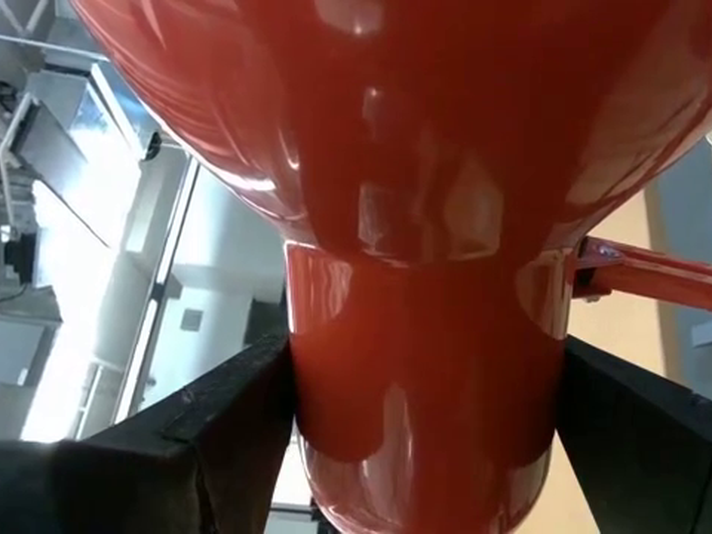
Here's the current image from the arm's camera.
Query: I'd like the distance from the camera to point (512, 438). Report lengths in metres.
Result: Depth: 0.085 metres.
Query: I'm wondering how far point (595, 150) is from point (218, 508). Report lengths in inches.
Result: ~2.7 inches
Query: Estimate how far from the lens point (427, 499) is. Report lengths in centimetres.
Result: It's 8.5 centimetres away.
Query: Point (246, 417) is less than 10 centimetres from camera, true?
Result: yes
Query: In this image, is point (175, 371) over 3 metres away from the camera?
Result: yes
